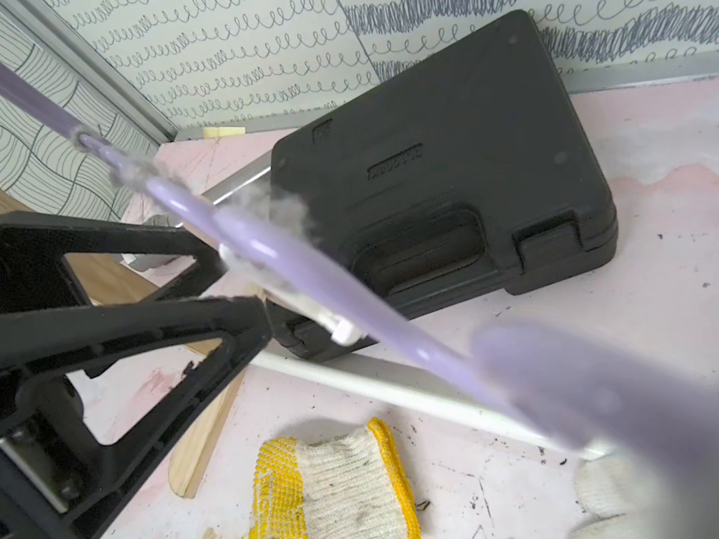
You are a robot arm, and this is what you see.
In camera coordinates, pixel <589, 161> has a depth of 257 mm.
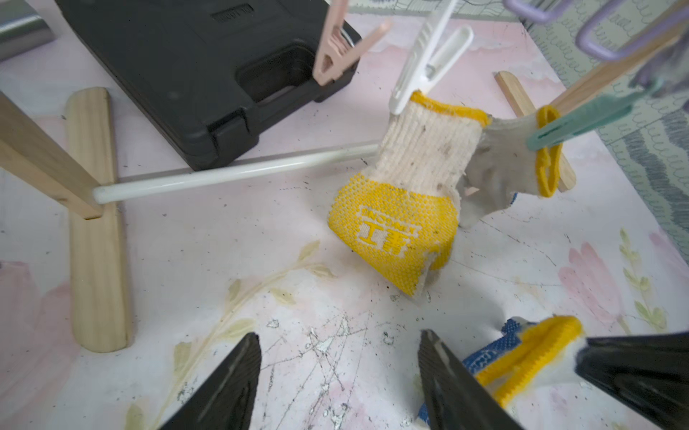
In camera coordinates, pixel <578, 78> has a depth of 553 mm.
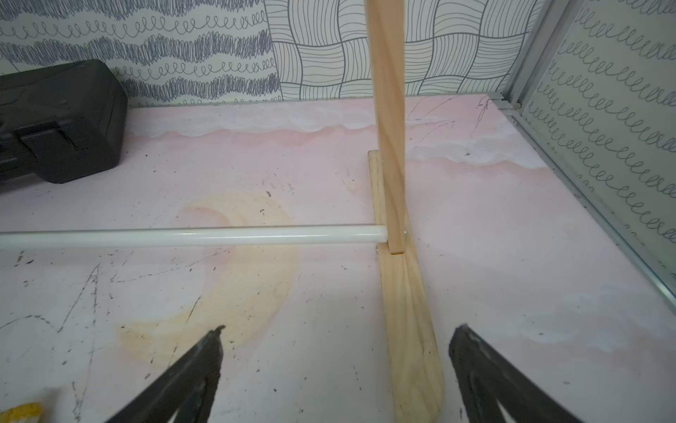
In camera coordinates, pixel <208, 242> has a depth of 193 mm.
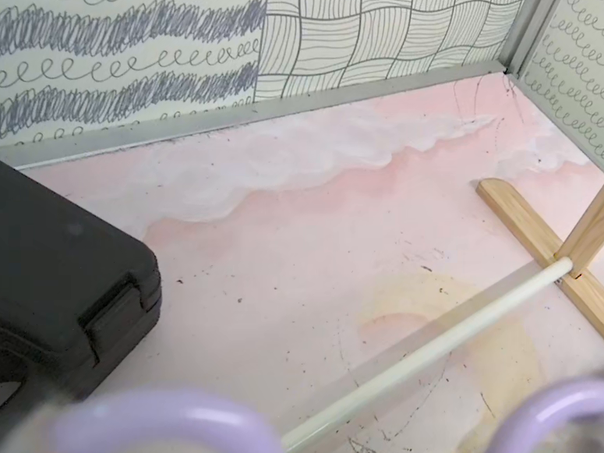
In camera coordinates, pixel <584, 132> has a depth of 661 mm.
